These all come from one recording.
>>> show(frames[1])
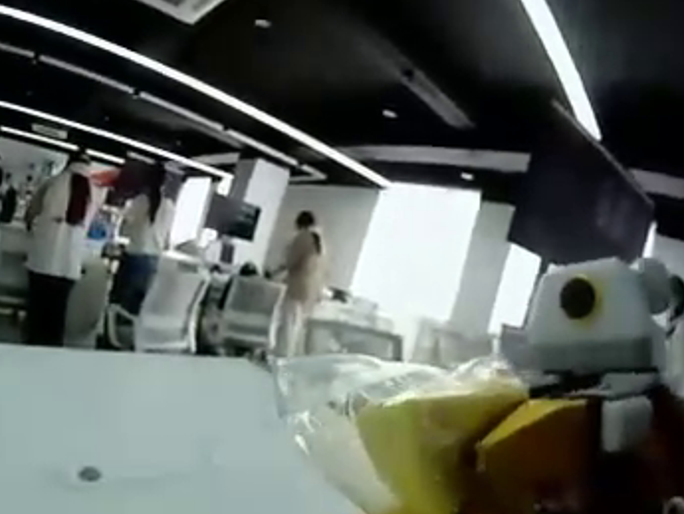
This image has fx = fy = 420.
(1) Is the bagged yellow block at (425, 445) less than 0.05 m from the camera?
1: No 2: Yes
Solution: 1
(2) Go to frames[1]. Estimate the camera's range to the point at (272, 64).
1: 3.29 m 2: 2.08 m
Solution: 1
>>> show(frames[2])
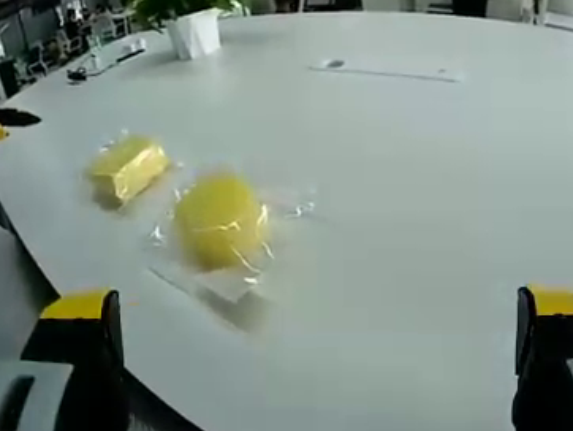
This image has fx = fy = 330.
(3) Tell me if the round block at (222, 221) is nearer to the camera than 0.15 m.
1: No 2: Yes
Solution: 1
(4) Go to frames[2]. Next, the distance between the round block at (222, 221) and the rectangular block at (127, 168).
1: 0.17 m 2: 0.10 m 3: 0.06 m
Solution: 1
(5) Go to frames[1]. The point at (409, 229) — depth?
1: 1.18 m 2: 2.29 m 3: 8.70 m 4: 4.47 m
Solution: 4
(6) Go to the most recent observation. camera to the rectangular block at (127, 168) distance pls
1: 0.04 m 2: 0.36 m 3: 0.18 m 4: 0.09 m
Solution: 2
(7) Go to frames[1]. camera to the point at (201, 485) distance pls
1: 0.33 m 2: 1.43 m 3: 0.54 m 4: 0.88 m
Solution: 3
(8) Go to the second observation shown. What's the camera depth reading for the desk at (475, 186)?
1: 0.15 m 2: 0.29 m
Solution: 2
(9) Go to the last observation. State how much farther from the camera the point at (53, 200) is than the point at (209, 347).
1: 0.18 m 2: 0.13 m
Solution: 1
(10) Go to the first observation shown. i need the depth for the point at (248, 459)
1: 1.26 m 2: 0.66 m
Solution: 2
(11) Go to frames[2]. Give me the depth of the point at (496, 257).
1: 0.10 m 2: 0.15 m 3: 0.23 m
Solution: 3
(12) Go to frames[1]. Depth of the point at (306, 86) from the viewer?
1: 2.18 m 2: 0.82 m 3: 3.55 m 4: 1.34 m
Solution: 3
